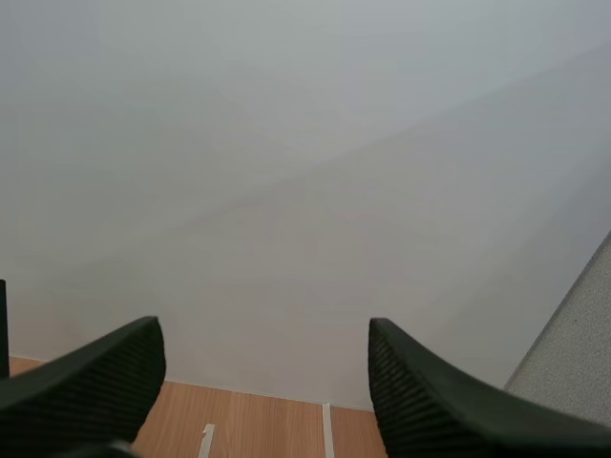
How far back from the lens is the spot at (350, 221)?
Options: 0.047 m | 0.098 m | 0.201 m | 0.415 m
0.415 m

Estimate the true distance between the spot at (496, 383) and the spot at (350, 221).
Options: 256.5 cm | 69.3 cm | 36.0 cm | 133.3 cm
36.0 cm

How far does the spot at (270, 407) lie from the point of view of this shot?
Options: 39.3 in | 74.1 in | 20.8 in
20.8 in

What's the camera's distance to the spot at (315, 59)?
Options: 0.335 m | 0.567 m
0.335 m

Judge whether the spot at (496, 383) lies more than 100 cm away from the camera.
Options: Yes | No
No

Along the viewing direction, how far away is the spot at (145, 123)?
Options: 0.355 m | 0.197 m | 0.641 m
0.355 m

